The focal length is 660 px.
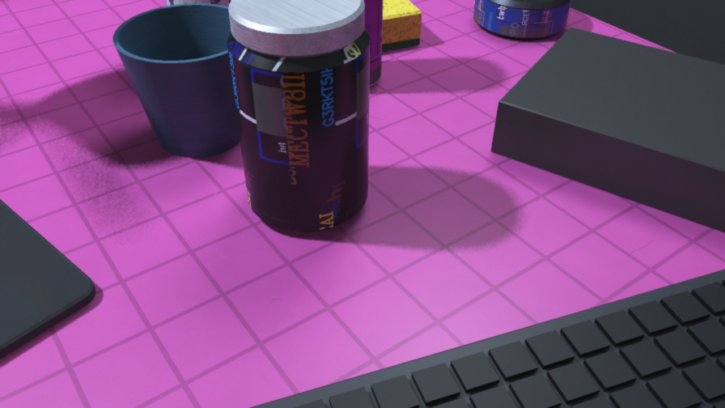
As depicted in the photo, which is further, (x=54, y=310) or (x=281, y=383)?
(x=54, y=310)

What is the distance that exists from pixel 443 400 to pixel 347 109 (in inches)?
5.90

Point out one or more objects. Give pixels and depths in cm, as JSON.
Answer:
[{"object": "jar", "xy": [302, 108], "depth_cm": 32.6}, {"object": "cup", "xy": [184, 87], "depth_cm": 39.9}]

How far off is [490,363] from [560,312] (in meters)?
0.063

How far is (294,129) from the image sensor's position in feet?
1.095

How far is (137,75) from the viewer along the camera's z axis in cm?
40.1

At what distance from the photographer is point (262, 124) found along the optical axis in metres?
0.337

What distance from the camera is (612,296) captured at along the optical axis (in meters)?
0.348

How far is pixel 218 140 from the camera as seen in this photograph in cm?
43.8

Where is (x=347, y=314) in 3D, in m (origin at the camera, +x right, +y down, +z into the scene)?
(-0.008, 0.057, 0.337)

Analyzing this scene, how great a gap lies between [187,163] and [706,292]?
31.6cm

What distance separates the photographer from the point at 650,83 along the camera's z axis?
44.3cm

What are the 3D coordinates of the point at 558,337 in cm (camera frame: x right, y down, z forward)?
(9.1, 6.2, 30.5)

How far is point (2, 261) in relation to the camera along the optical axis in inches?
13.95

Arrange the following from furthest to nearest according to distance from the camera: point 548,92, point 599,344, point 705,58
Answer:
point 705,58 → point 548,92 → point 599,344

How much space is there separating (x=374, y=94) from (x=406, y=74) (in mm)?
41

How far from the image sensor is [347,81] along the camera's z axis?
328mm

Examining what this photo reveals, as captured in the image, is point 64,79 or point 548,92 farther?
point 64,79
